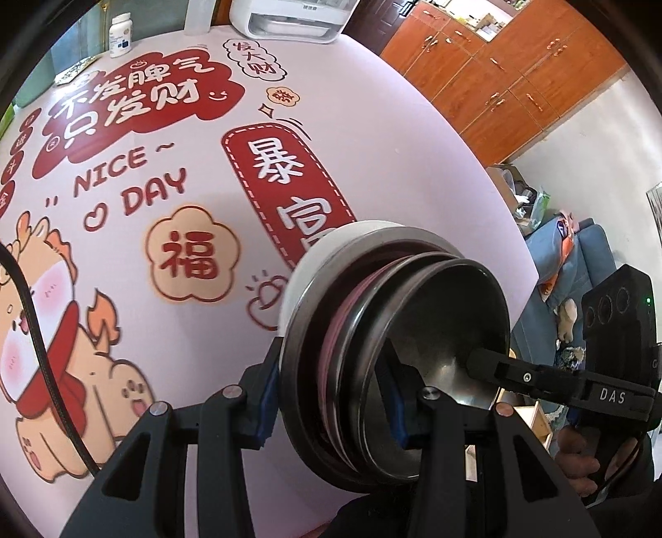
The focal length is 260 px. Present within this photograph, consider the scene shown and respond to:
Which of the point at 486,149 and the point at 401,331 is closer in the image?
the point at 401,331

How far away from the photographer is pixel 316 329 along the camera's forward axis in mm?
98

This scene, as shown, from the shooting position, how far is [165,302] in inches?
6.60

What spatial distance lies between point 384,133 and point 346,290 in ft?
1.132

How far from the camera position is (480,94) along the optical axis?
114.3 centimetres

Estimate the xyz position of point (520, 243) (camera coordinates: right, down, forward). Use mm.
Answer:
(407, -79, 425)

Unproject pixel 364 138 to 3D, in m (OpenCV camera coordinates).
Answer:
(0.050, -0.203, 0.320)

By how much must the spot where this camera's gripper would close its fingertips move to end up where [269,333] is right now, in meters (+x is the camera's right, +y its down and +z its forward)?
(-0.047, 0.006, 0.063)

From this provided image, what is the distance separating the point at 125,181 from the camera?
0.176m

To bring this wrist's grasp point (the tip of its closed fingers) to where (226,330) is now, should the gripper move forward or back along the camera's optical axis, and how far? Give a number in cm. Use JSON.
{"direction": "forward", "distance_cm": 5.0}

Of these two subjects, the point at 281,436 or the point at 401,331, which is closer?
the point at 401,331

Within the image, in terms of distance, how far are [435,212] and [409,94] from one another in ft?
1.231

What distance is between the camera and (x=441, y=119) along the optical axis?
1.545ft

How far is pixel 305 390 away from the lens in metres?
0.094

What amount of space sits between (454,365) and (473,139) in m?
1.875

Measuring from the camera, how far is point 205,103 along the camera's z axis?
24.0 centimetres

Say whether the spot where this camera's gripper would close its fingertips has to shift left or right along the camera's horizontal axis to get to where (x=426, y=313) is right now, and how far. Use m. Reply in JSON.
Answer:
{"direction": "right", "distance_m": 0.052}

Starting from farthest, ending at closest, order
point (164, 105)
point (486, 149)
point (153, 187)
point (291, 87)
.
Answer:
point (486, 149), point (291, 87), point (164, 105), point (153, 187)

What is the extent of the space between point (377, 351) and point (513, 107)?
187.8cm

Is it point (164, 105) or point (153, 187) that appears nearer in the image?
point (153, 187)

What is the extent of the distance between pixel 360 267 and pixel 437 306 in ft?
0.169

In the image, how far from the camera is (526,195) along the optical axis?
4.075ft

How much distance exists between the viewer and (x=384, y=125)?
0.354m

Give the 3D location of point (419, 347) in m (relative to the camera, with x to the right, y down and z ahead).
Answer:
(0.050, 0.036, 0.131)

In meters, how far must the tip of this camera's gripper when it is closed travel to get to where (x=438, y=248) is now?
0.080

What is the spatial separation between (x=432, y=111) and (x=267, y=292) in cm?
57.3

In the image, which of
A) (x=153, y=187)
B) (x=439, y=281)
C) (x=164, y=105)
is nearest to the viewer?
(x=439, y=281)
